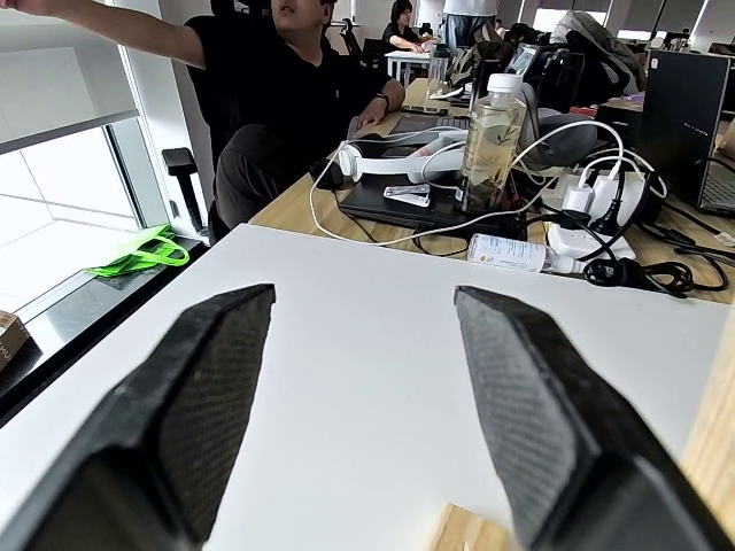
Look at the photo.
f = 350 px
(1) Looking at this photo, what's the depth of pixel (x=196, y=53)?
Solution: Around 101 cm.
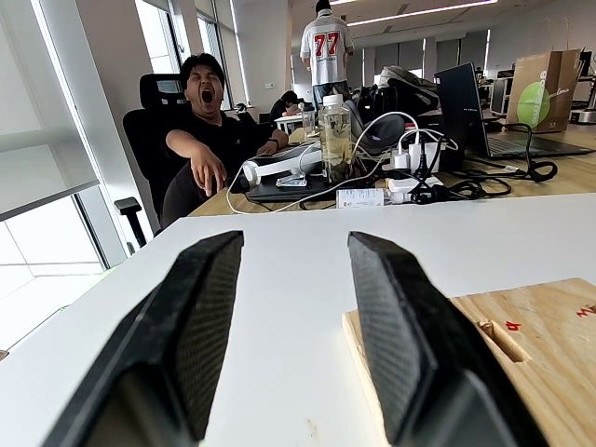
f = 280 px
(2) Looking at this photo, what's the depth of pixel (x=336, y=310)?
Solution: Around 29 cm.
